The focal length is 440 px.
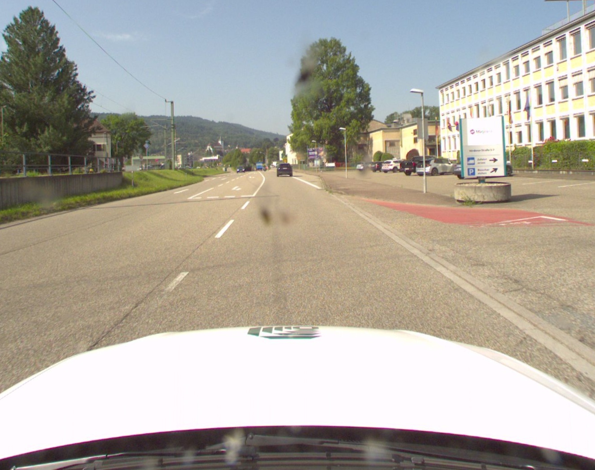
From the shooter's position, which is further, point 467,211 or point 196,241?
point 467,211

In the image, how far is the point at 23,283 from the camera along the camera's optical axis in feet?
19.3

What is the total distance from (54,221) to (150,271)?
820 cm

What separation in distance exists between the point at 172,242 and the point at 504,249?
19.7 ft

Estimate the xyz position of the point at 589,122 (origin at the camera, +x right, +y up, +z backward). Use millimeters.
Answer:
(22367, 8650, -33673)

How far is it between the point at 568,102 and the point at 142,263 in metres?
39.6

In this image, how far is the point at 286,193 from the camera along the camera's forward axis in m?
22.4

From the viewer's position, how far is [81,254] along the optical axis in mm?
7716

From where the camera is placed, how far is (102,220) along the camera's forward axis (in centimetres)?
1275

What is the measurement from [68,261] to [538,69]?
1730 inches

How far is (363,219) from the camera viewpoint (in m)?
11.9

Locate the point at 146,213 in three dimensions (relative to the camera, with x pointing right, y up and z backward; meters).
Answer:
(-5.25, 0.77, -14.85)

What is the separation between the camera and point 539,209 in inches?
501

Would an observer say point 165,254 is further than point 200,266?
Yes

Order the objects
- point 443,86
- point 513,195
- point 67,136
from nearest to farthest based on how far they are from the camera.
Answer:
point 513,195 < point 67,136 < point 443,86

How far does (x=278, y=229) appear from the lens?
10.4m

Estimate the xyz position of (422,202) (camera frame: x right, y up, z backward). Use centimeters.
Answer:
(443, 122, -1588)

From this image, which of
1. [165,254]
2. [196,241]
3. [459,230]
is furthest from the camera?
[459,230]

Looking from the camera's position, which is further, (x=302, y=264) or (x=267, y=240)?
(x=267, y=240)

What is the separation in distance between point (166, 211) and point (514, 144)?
40645 mm

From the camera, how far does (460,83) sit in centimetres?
5490

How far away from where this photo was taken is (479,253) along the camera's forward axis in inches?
289

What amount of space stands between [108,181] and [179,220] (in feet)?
58.7
